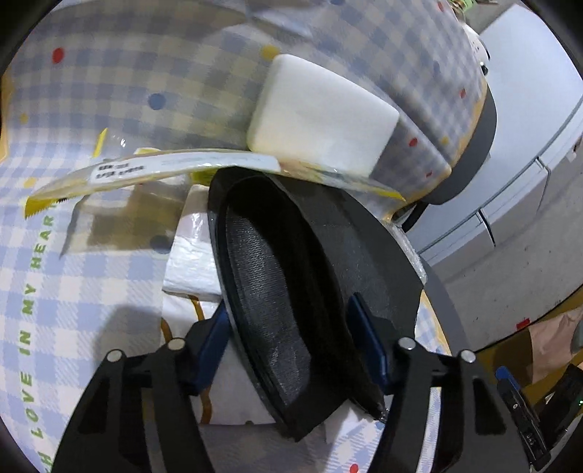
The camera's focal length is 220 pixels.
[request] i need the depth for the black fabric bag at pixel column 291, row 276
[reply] 11.7 centimetres
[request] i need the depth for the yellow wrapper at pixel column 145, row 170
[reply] 8.1 centimetres
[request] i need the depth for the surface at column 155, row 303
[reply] 9.3 centimetres
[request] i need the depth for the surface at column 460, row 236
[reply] 49.1 centimetres
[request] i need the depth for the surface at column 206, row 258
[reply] 11.3 centimetres
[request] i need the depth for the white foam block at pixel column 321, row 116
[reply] 12.8 centimetres
